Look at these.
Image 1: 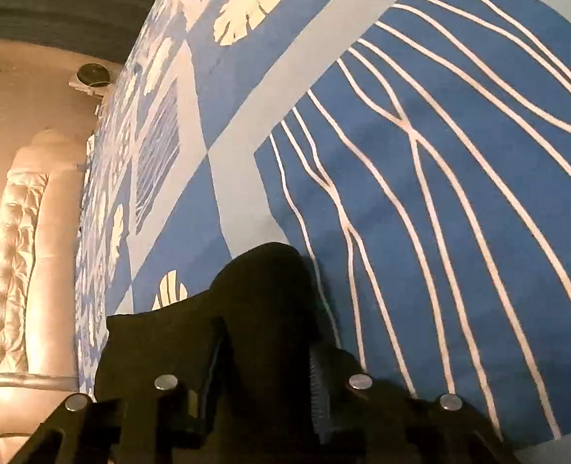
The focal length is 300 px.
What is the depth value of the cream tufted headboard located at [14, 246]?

111.4 cm

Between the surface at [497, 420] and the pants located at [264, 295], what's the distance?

9.1 cm

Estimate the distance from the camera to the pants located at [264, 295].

11.0 cm

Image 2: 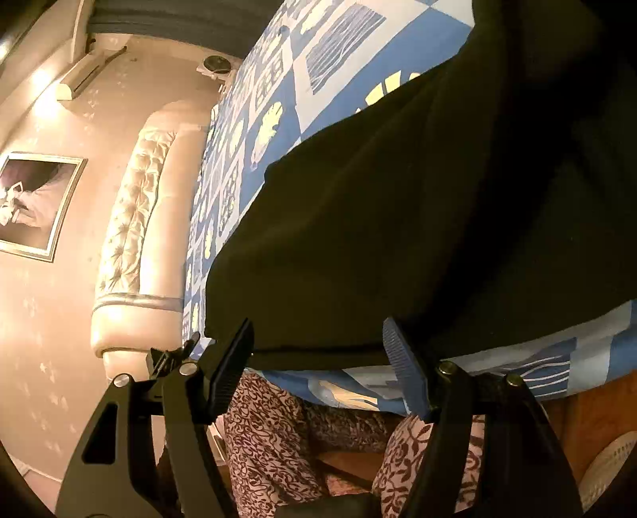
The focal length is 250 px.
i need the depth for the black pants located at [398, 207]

12.9 cm

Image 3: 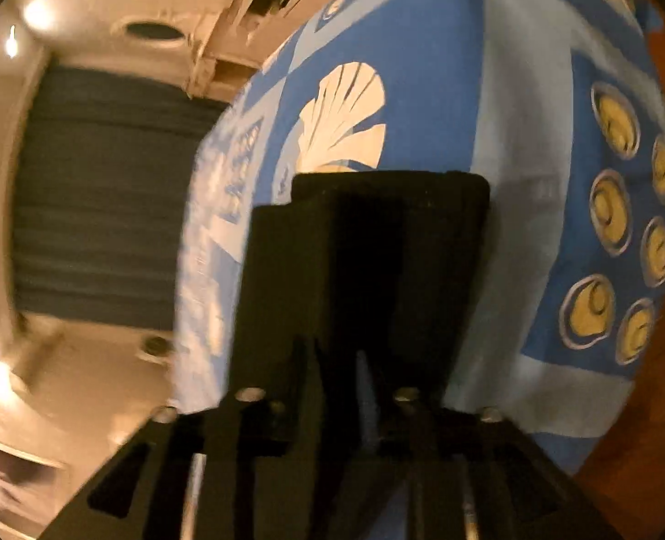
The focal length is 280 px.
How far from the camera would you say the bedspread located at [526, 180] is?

7.5 cm

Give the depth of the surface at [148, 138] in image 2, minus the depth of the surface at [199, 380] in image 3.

68.5 cm

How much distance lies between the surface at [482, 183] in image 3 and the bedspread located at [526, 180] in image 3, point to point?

1.6 cm

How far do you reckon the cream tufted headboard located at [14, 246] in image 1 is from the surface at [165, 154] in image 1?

153.3 cm

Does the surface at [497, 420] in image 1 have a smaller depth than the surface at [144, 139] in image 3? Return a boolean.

true

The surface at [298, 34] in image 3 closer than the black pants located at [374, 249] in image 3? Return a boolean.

false

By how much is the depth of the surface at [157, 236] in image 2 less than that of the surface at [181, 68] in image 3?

116.5 cm

